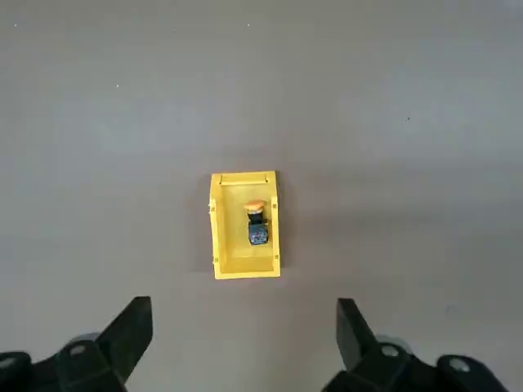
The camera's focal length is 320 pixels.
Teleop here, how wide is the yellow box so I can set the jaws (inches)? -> 5 inches
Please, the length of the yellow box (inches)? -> 7 inches
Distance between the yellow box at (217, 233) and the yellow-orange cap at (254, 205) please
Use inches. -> 3 inches
